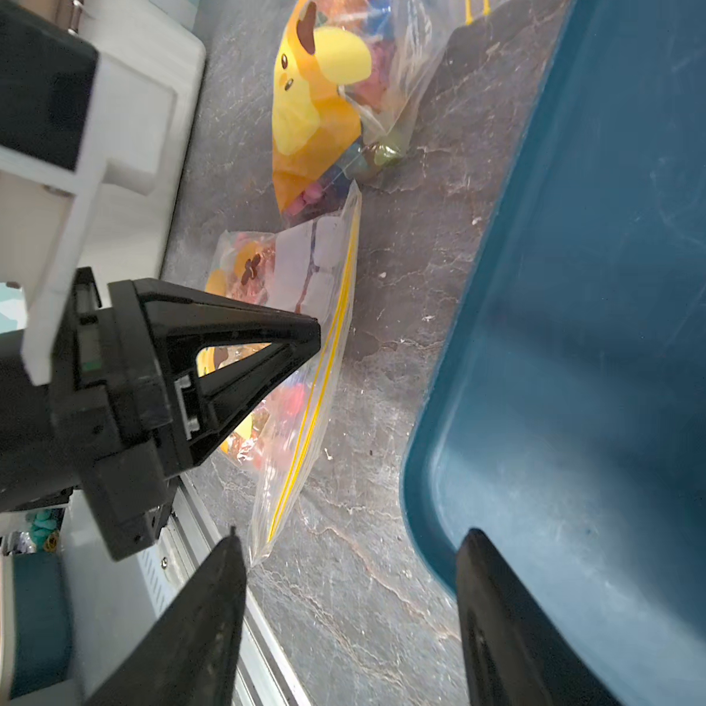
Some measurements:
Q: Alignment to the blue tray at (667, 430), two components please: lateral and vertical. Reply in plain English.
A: Pointing the fingers straight at the blue tray calls for a shift of 0.098 metres right and 0.011 metres up.
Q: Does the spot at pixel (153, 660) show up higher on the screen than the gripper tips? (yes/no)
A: No.
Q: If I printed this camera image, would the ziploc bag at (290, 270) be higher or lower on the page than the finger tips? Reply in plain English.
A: The ziploc bag at (290, 270) is higher in the camera image.
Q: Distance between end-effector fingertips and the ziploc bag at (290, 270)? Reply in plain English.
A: The Euclidean distance from the gripper fingertips to the ziploc bag at (290, 270) is 0.190 metres.
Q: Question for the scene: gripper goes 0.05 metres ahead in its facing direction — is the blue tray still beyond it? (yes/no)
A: No.
